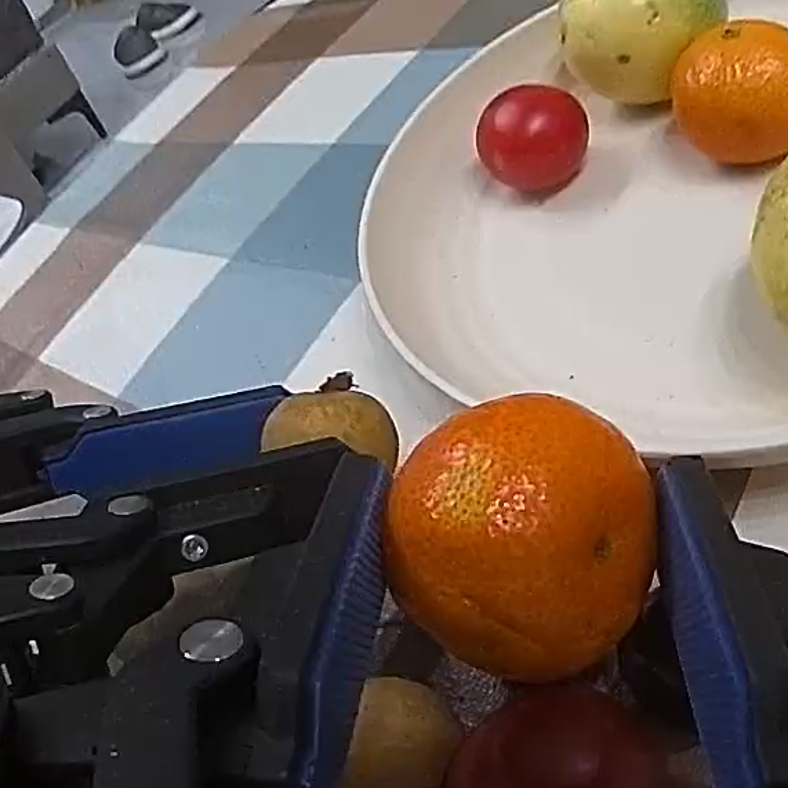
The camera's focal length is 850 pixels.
If the small tan fruit at pixel (395, 743) were turned to face away from the red fruit at pixel (558, 777), which way would it face in the image, left or right? Answer: Left.
If crop_x is updated from the small tan fruit at pixel (395, 743)'s center x to the large orange at pixel (519, 536)'s center x, does the crop move toward the left or right? Answer: Right.
Does the large orange at pixel (519, 536) fail to be farther from the camera than the red tomato at pixel (533, 138)? Answer: Yes.
Would a person facing the camera need to reach to their right to get the large orange at pixel (519, 536)? Answer: No.
Is the claim 'the red fruit at pixel (558, 777) is not on the left side of the photo' correct? Answer: Yes.
